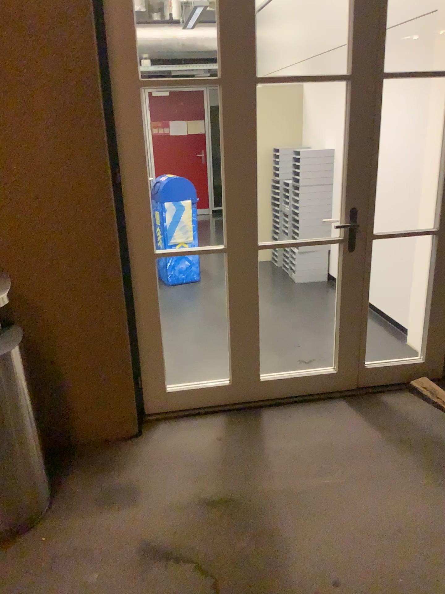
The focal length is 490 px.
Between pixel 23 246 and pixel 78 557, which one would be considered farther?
pixel 23 246

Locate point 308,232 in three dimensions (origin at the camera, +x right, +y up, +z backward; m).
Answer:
(0.83, 0.56, -4.73)

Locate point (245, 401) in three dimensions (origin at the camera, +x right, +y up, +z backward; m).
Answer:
(0.14, -0.62, -2.78)

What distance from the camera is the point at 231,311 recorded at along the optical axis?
2605mm

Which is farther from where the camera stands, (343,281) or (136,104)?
(343,281)

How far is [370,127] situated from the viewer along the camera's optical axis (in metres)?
2.44

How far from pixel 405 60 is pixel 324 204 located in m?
1.49

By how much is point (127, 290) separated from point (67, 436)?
81cm

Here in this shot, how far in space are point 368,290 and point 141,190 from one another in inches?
82.7

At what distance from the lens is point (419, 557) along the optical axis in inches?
70.1

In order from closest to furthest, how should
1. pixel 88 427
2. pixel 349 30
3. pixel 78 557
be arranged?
pixel 78 557, pixel 349 30, pixel 88 427

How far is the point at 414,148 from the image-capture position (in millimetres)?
3287

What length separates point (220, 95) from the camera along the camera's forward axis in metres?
2.29

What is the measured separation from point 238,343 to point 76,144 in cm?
130

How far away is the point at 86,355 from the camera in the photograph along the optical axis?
240cm

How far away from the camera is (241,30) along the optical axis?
2180 mm

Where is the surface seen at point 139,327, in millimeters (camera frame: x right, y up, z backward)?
(-439, -195, -2629)

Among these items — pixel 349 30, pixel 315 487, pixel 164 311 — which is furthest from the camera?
pixel 164 311

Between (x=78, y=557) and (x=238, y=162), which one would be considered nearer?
(x=78, y=557)

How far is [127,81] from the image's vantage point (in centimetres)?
219

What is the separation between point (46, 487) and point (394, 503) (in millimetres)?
1478

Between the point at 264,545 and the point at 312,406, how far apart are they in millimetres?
1034

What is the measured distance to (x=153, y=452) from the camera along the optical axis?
7.99ft
